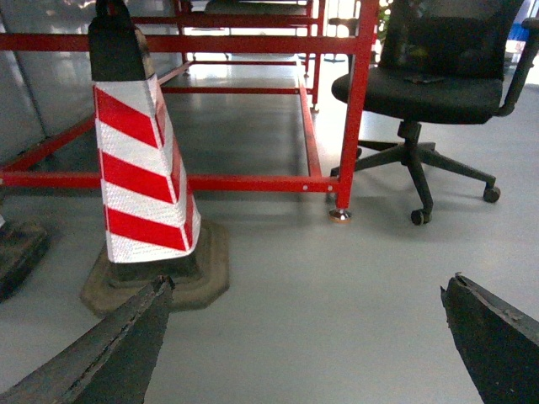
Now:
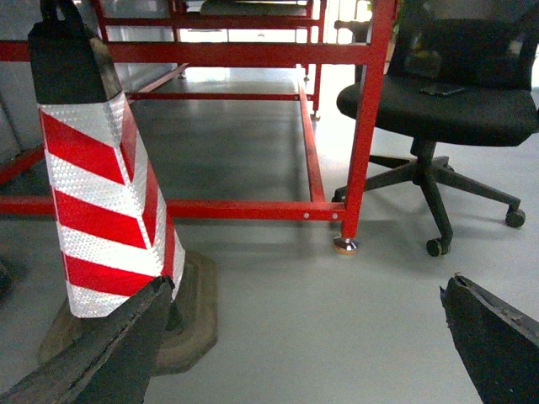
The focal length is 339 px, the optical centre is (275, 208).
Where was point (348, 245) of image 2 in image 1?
[342, 215]
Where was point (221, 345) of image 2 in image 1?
[232, 290]
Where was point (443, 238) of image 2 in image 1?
[424, 208]
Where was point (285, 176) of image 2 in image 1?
[287, 161]
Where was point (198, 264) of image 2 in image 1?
[211, 229]
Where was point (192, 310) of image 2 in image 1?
[208, 263]
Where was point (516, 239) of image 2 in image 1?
[492, 212]
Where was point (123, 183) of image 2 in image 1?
[156, 146]
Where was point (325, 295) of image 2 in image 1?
[321, 254]
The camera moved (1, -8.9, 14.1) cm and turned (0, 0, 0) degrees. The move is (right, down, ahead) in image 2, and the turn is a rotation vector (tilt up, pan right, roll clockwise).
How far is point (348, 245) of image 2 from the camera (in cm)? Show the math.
Match in image 1: (342, 215)
Lens distortion: small
With the camera's turn undone = (342, 215) rotated by (0, 0, 0) degrees = (342, 215)
Disparity in y = 215 − 245 = -30 px
Pixels from centre = 215 − 208 = 7 px
Depth = (focal length × move down − pixels from centre × move ahead) ÷ disparity = (339 × (-8.9) − 7 × 14.1) ÷ (-30) = (-3017.1 − 98.7) ÷ (-30) = -3115.8 ÷ (-30) = 103.9 cm
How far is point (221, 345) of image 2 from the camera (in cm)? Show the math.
Match in image 1: (232, 290)
Lens distortion: small
With the camera's turn undone = (232, 290) rotated by (0, 0, 0) degrees = (232, 290)
Disparity in y = 290 − 345 = -55 px
Pixels from centre = 290 − 208 = 82 px
Depth = (focal length × move down − pixels from centre × move ahead) ÷ disparity = (339 × (-8.9) − 82 × 14.1) ÷ (-55) = (-3017.1 − 1156.2) ÷ (-55) = -4173.3 ÷ (-55) = 75.9 cm
